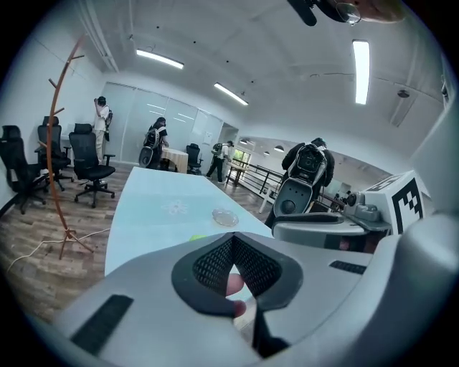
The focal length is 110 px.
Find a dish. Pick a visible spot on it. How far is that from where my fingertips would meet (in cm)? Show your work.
Where the fingertips would meet: pixel (238, 230), depth ≈ 11.0 cm
Dish: pixel (224, 217), depth ≈ 61.5 cm
Forward = object depth - fingertip depth = 61.5 - 11.0 = 50.5 cm
Right of the fingertips ≈ -4.3 cm
Down from the fingertips ≈ 16.3 cm
Straight-line distance = √(forward² + right² + down²) = √(50.5² + (-4.3)² + 16.3²) = 53.2 cm
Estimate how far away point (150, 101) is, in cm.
235.4
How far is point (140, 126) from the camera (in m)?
2.45
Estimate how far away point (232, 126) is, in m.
4.53
